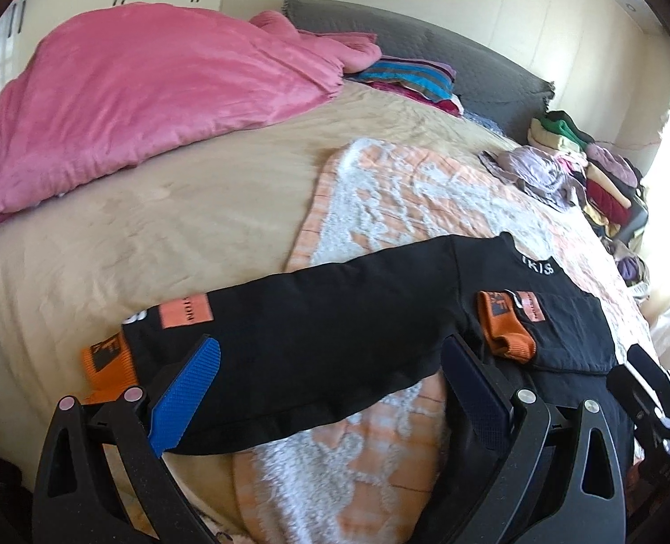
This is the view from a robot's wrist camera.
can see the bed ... yes
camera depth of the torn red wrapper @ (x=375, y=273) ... not in view
